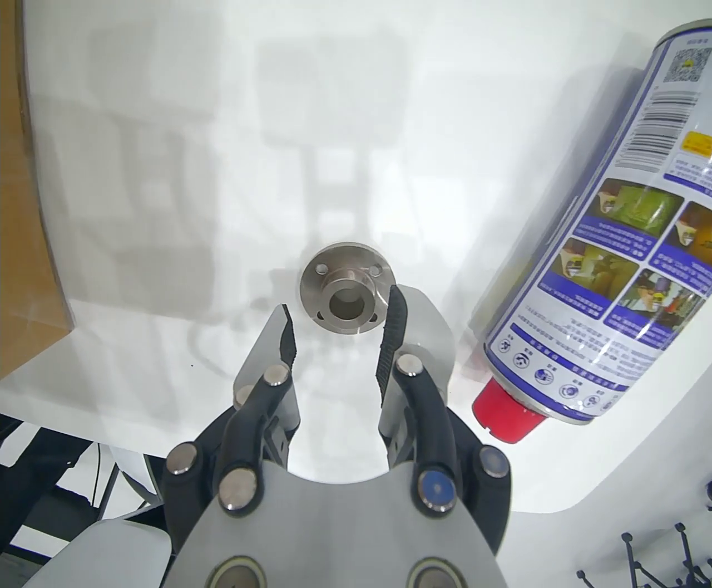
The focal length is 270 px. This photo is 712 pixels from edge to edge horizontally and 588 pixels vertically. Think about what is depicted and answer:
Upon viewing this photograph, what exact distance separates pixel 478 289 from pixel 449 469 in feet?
0.404

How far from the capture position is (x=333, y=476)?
0.816 ft

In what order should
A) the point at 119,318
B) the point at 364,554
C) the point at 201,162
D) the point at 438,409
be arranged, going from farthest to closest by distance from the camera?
1. the point at 119,318
2. the point at 201,162
3. the point at 438,409
4. the point at 364,554

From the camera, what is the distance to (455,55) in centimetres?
11.7

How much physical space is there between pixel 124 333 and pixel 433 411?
216mm

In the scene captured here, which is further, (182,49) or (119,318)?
(119,318)

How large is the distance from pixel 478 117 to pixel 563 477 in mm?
310

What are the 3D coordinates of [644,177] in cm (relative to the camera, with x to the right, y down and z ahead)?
(11.5, -4.5, 9.7)

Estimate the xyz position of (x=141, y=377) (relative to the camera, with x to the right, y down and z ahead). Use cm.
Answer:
(-16.5, 6.8, 20.3)

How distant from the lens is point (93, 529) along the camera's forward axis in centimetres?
36.6

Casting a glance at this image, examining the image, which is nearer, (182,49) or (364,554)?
(364,554)

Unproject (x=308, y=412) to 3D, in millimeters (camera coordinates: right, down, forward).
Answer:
(-36, 97, 213)

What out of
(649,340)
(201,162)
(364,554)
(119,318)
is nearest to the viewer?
(364,554)

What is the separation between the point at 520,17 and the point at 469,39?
25mm

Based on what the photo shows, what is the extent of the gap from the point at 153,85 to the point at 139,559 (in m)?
0.563

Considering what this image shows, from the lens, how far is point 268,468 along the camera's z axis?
0.200ft

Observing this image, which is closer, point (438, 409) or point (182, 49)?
point (438, 409)

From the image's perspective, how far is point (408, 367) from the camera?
3.31 inches

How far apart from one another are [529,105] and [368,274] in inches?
4.58

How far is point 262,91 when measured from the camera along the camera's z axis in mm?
125

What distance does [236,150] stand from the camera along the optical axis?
0.447ft

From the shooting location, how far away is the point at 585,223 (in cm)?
11.7

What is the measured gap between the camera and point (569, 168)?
0.135 meters
